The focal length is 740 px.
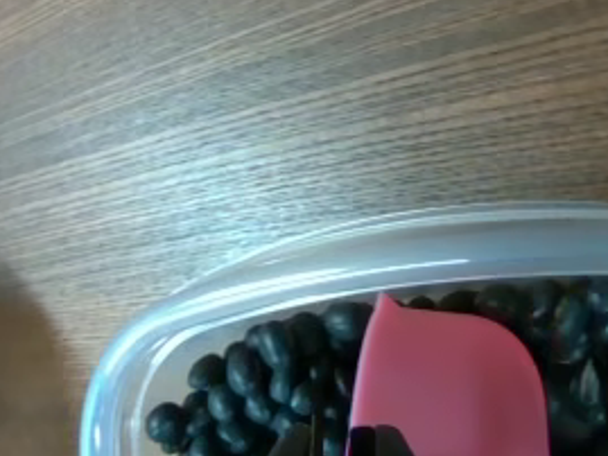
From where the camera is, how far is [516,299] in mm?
155

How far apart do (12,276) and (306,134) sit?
15.8cm

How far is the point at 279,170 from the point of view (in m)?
0.230

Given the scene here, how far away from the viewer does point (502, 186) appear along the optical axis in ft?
0.620

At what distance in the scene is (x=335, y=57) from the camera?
216mm

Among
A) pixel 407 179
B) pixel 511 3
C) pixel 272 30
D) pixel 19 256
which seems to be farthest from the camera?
pixel 19 256

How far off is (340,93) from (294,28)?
0.027 metres

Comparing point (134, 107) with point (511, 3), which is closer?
point (511, 3)

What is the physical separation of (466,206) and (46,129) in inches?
7.08

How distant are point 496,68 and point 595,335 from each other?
74 millimetres

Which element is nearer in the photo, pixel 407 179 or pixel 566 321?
pixel 566 321

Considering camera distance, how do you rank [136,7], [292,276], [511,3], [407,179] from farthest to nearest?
1. [136,7]
2. [407,179]
3. [511,3]
4. [292,276]

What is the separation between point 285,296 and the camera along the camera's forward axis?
147mm

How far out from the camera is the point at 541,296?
0.500 feet

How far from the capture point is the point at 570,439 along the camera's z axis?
0.531ft

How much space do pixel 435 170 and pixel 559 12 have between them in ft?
0.171

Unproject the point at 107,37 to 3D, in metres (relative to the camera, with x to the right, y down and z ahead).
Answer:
(-0.072, -0.071, 0.272)

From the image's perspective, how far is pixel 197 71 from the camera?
0.813 ft

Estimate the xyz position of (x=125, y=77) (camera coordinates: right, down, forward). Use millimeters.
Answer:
(-64, -55, 267)

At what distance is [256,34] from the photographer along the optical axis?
9.15 inches

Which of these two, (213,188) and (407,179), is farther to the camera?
(213,188)

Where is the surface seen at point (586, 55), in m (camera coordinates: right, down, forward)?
(0.070, -0.043, 0.175)

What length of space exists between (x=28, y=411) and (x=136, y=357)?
17.0 cm
